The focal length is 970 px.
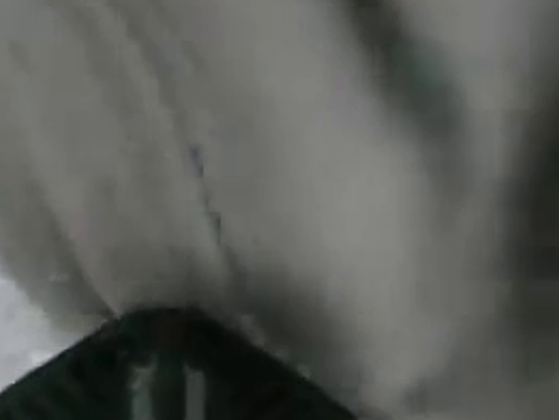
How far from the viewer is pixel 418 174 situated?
114mm

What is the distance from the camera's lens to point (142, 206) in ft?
0.387

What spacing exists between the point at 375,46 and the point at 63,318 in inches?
2.15

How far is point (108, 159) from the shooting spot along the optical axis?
0.114 m

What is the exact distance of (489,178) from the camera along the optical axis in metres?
0.115

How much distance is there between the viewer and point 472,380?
13.2cm

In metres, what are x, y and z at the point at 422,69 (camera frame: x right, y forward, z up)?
(0.015, 0.106, 0.015)

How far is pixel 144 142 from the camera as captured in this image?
0.369ft

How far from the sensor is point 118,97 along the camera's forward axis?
0.109m

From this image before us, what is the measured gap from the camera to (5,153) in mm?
113

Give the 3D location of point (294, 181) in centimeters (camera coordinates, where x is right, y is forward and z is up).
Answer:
(0.2, 11.3, 0.3)

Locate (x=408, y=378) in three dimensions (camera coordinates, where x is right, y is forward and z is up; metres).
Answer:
(0.017, 0.132, -0.022)

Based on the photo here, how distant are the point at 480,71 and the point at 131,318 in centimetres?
5.3

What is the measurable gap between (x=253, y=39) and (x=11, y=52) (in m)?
0.027

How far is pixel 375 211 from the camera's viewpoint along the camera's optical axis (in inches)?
4.57

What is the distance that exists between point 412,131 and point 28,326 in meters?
0.058

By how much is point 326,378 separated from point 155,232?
32mm
